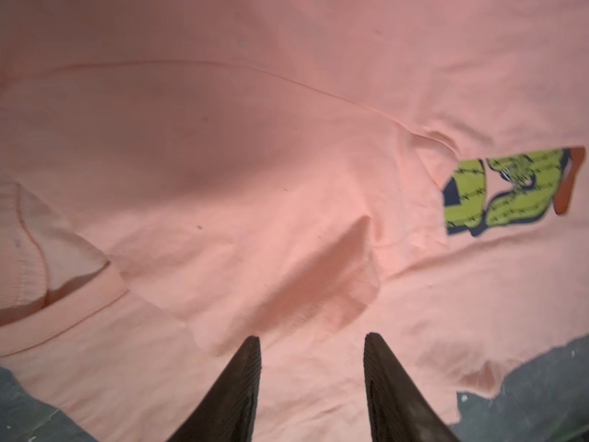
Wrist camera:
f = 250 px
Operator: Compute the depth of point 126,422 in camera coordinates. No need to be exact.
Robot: 17 centimetres
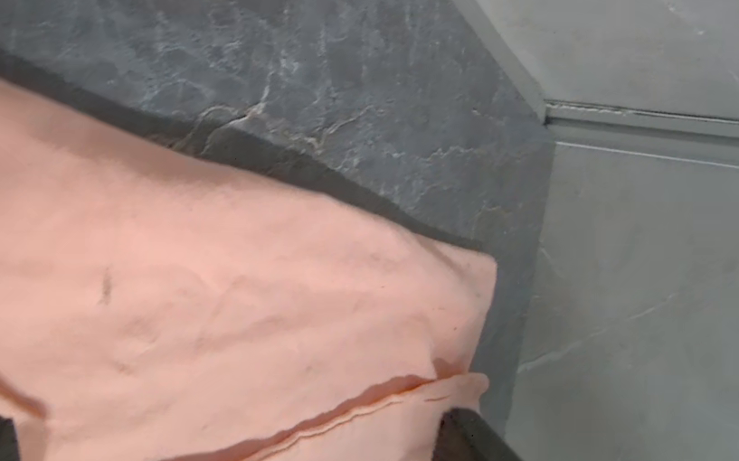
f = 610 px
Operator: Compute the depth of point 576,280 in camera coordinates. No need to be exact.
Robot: 70 centimetres
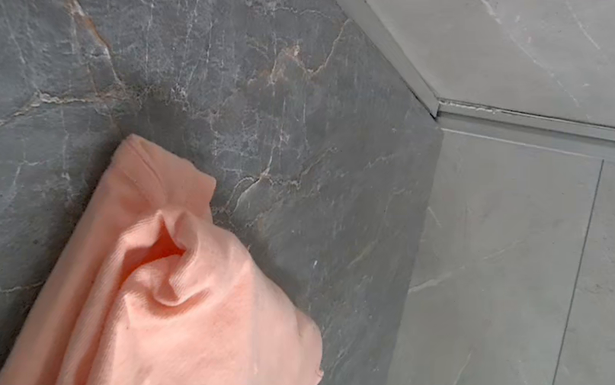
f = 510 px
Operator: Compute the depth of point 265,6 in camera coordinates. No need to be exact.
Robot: 24 centimetres
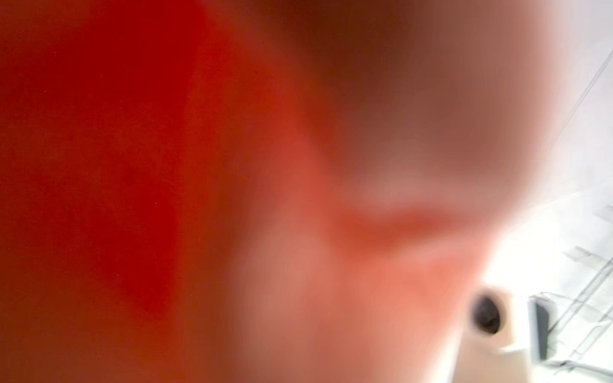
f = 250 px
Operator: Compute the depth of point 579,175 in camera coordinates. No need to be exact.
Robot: 46 centimetres
